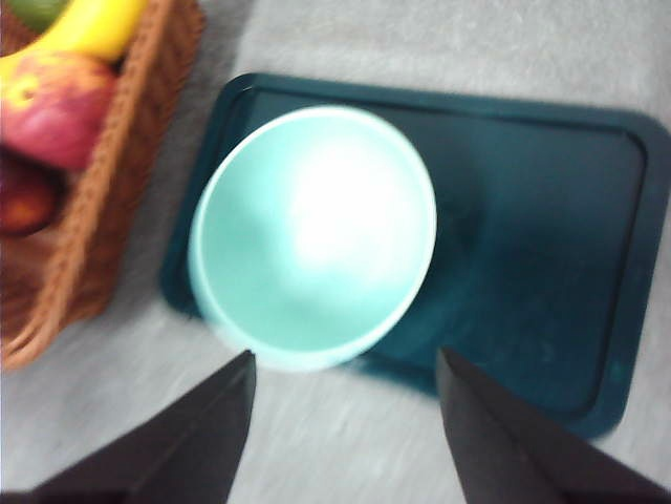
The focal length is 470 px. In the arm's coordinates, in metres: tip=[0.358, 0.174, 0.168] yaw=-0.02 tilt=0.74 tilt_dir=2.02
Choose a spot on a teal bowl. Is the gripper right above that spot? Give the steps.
Teal bowl: at (312, 236)
Going straight down, the gripper lands at: (441, 376)
Gap right in the picture ≈ -0.070 m
Gap up in the picture ≈ 0.078 m
Picture right, in the arm's axes = (cos(yaw), sin(yaw)) = (cos(-0.02), sin(-0.02)) = (1.000, -0.020)
Picture up, in the arm's axes = (-sin(yaw), cos(yaw)) = (0.020, 1.000)
Move = gap right × picture right + gap up × picture up = -0.070 × (1.000, -0.020) + 0.078 × (0.020, 1.000) = (-0.068, 0.079) m
Target = tip + move = (0.358, 0.174) + (-0.068, 0.079) = (0.290, 0.253) m
Length of the move = √((-0.068)² + 0.079²) = 0.104 m
Lined up (within 0.02 m)? 0.104 ≥ 0.02, so no
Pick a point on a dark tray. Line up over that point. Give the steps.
Dark tray: at (553, 191)
Going straight down, the gripper lands at: (441, 376)
Gap right in the picture ≈ 0.061 m
Gap up in the picture ≈ 0.091 m
Picture right, in the arm's axes = (cos(yaw), sin(yaw)) = (cos(-0.02), sin(-0.02)) = (1.000, -0.020)
Picture up, in the arm's axes = (-sin(yaw), cos(yaw)) = (0.020, 1.000)
Move = gap right × picture right + gap up × picture up = 0.061 × (1.000, -0.020) + 0.091 × (0.020, 1.000) = (0.063, 0.090) m
Target = tip + move = (0.358, 0.174) + (0.063, 0.090) = (0.421, 0.264) m
Length of the move = √(0.063² + 0.090²) = 0.110 m
Lined up before moving (within 0.02 m)? 0.110 ≥ 0.02, so no
